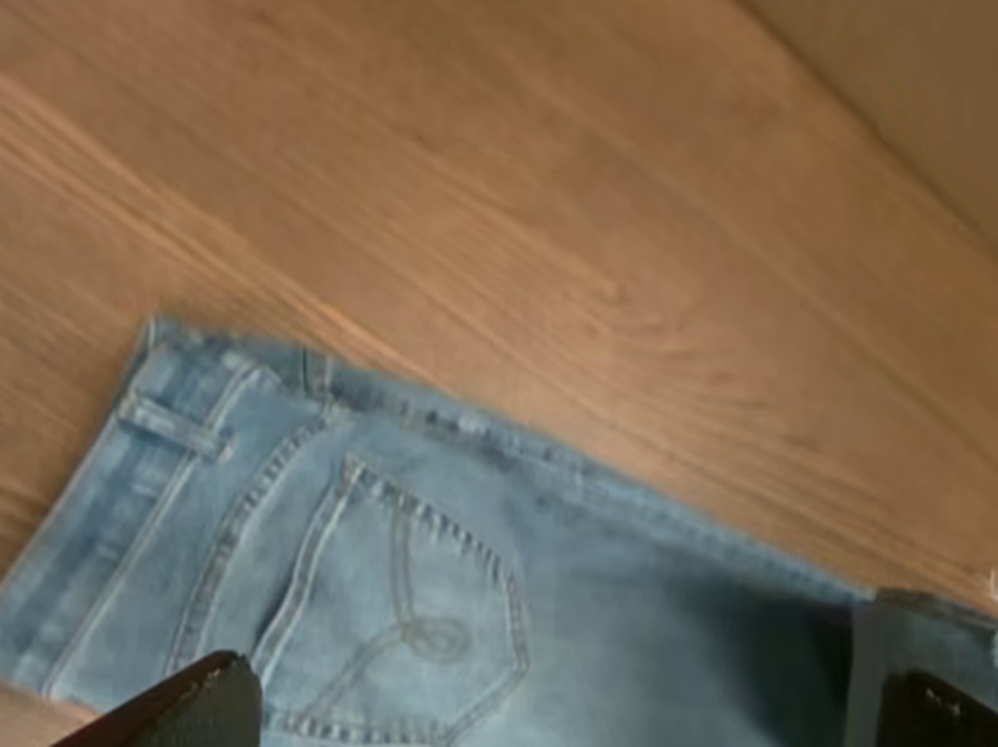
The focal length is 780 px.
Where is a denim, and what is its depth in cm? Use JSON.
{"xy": [562, 669], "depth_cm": 46.8}
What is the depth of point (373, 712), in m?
0.410
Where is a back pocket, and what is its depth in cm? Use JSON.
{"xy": [392, 652], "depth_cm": 41.9}
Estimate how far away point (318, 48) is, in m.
0.456
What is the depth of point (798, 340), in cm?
56.8
